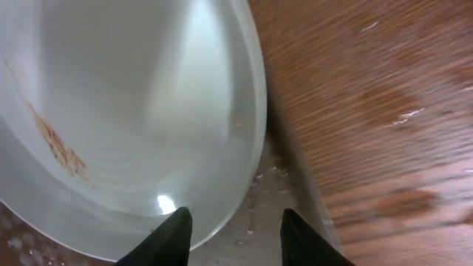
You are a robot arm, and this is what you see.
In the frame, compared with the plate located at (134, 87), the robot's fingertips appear lower.
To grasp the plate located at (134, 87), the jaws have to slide left.
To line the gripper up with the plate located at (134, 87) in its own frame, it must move 4 cm up.
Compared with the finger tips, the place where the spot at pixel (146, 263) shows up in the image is lower.
